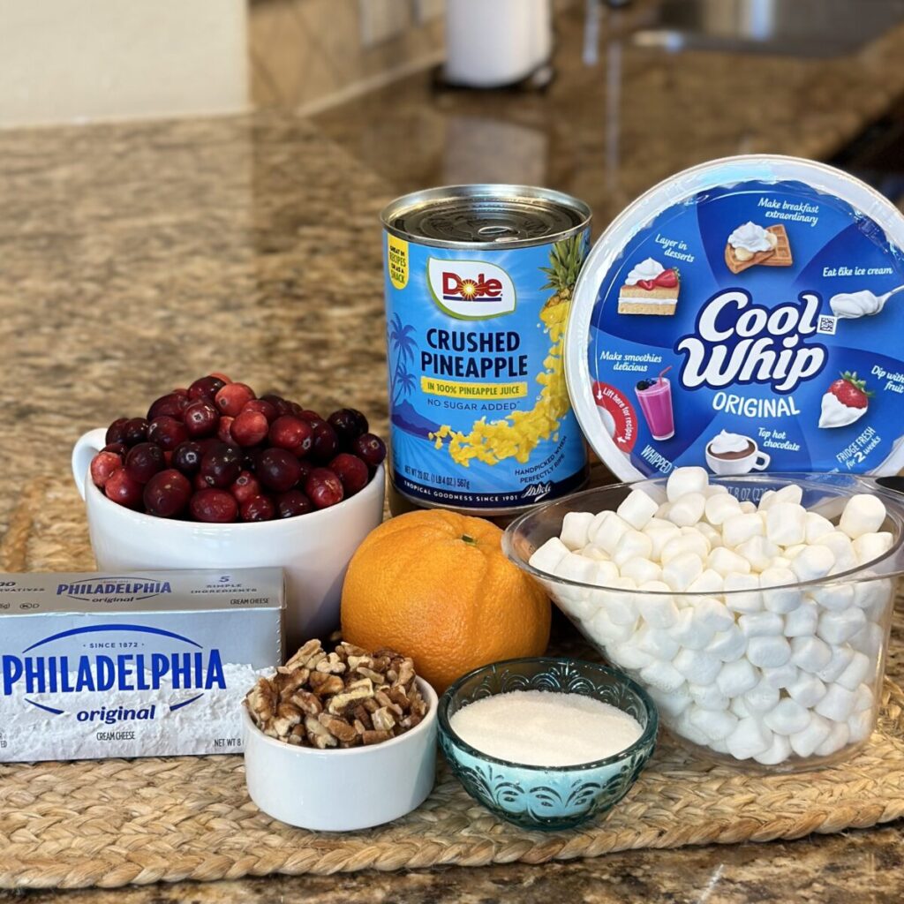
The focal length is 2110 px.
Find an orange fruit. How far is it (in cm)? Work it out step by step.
Pixel: (443, 596)
Endpoints: (349, 570), (548, 625)
Span in pixels = sqrt((548 - 349)^2 + (625 - 570)^2) = 206 px
Actual span ≈ 7.9 cm
Depth = focal length * actual span / span in pixels = 2110 * 7.9 / 206 = 80.9 cm
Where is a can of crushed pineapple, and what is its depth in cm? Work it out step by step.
Pixel: (482, 345)
Endpoints: (482, 185), (482, 514)
Span in pixels = 514 - 185 = 329 px
Actual span ≈ 13.4 cm
Depth = focal length * actual span / span in pixels = 2110 * 13.4 / 329 = 85.9 cm
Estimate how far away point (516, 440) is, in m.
0.862
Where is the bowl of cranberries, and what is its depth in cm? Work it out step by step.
Pixel: (235, 490)
Endpoints: (72, 465), (381, 512)
Span in pixels = sqrt((381 - 72)^2 + (512 - 465)^2) = 313 px
Actual span ≈ 12.4 cm
Depth = focal length * actual span / span in pixels = 2110 * 12.4 / 313 = 83.6 cm
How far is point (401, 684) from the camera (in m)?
0.764
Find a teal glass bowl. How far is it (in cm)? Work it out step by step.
Pixel: (540, 781)
Endpoints: (440, 745), (654, 743)
Span in pixels = sqrt((654 - 440)^2 + (745 - 743)^2) = 214 px
Actual span ≈ 7.6 cm
Depth = focal length * actual span / span in pixels = 2110 * 7.6 / 214 = 74.9 cm
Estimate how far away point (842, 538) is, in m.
0.777
